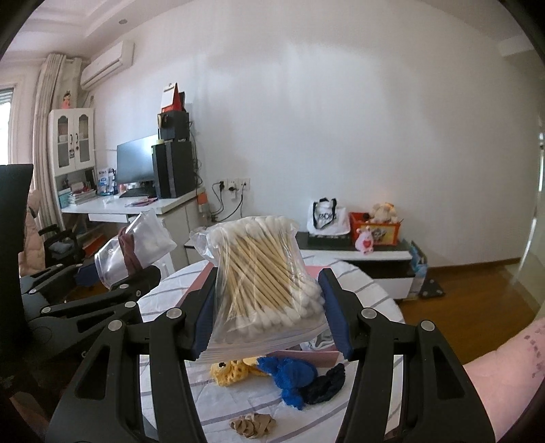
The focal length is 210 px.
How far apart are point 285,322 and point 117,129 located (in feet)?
8.25

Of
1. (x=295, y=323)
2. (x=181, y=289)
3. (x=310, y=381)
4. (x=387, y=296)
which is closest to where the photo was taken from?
(x=295, y=323)

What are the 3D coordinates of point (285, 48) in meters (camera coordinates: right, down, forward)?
(0.117, -1.318, 1.219)

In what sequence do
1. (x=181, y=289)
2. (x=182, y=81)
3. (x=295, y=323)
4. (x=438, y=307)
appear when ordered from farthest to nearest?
(x=182, y=81), (x=438, y=307), (x=181, y=289), (x=295, y=323)

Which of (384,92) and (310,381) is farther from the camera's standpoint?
(384,92)

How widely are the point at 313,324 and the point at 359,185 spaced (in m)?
1.56

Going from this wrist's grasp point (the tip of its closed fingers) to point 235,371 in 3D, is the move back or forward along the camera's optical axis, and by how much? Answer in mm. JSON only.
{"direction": "forward", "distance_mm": 120}

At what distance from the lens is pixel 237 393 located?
234mm

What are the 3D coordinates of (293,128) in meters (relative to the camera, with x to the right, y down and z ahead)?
(0.168, -0.663, 1.433)

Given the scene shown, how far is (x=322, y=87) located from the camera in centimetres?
128.7

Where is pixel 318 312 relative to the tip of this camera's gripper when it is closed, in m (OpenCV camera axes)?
(0.026, 0.014, -0.024)

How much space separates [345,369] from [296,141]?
144.9 cm

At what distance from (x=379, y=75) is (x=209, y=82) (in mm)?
1351

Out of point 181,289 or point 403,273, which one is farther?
point 403,273

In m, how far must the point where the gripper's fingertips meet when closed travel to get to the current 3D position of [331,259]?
0.52

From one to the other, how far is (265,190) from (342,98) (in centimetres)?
92.9

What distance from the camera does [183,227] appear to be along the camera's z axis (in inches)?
56.43

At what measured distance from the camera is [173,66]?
4.540 ft

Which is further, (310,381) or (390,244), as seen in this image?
(390,244)

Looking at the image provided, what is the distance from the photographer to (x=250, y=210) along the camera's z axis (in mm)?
1692

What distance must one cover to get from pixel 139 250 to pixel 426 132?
6.148 ft

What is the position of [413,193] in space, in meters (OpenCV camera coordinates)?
(1.164, -0.214, 1.413)

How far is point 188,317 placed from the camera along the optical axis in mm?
74

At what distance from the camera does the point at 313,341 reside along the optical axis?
26.2cm

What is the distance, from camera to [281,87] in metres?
1.34

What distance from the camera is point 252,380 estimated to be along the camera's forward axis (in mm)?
258

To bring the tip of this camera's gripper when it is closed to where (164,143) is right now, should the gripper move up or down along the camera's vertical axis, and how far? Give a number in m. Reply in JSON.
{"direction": "up", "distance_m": 0.570}
